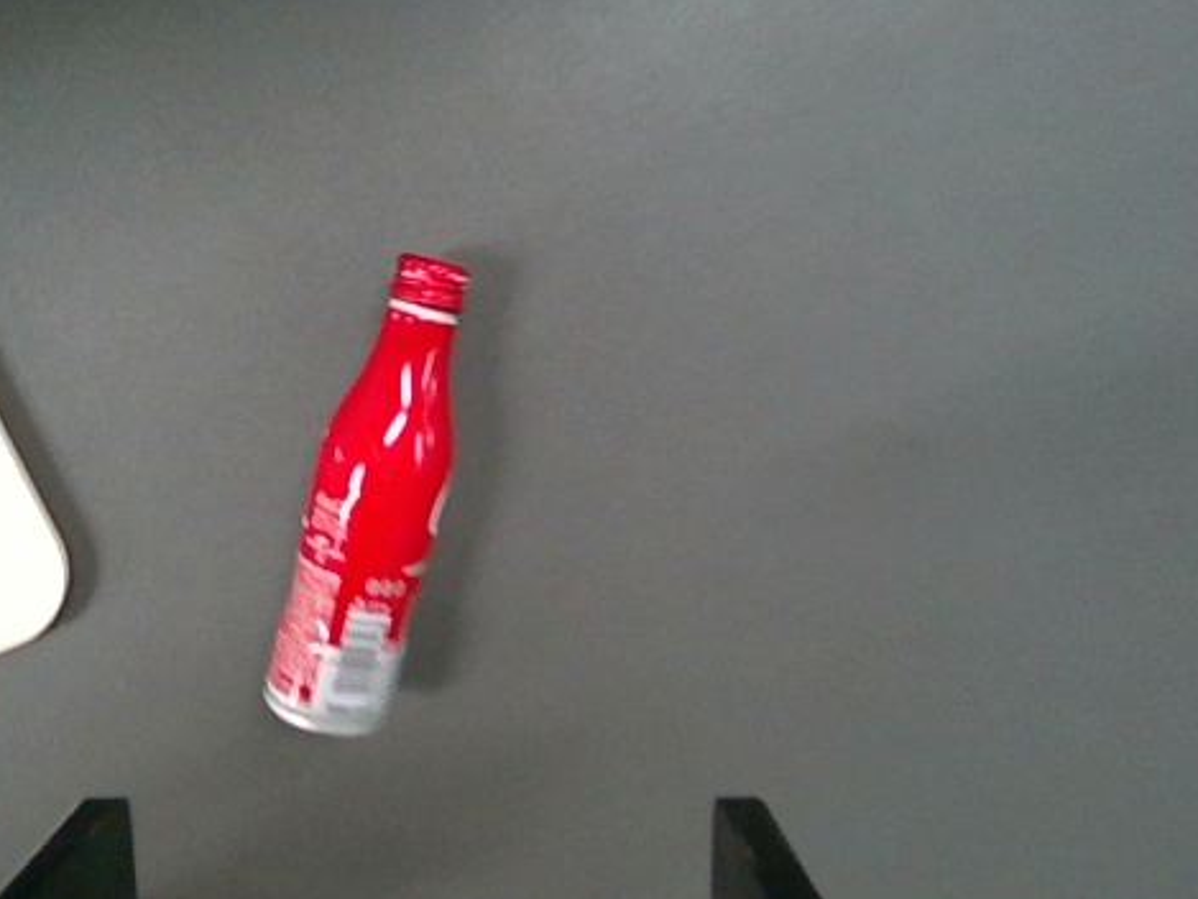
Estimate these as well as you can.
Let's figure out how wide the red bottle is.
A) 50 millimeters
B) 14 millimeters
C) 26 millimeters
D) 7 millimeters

A

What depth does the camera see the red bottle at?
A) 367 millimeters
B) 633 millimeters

A

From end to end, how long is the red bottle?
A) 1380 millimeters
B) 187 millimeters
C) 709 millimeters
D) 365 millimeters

B

